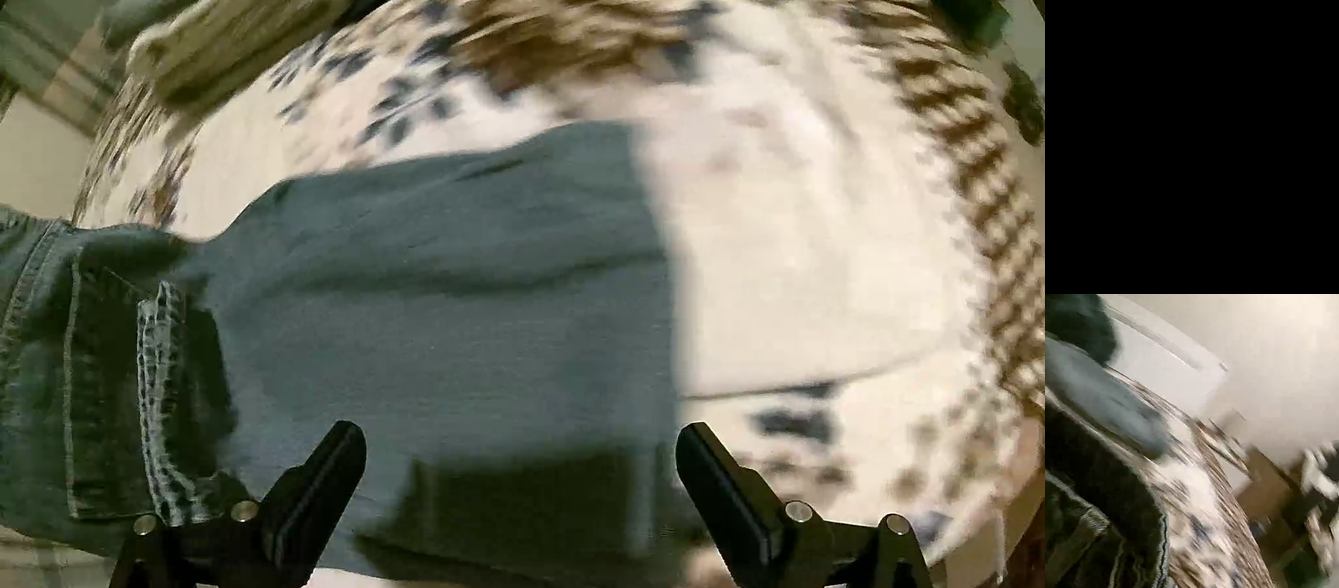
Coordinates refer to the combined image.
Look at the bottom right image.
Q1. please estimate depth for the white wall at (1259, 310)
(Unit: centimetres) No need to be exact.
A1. 189 cm

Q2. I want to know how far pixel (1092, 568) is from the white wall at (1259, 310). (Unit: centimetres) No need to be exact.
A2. 219 cm

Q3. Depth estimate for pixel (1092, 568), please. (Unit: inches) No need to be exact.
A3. 3 in

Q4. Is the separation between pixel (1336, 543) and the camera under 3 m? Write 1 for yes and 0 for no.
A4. 1

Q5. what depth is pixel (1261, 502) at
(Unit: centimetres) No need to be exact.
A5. 209 cm

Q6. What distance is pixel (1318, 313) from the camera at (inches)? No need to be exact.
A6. 78 in

